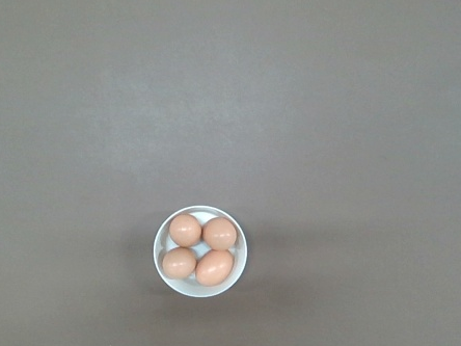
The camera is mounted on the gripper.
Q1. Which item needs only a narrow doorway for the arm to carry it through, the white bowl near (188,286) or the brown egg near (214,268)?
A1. The brown egg

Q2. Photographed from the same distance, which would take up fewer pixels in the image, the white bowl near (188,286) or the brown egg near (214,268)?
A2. The brown egg

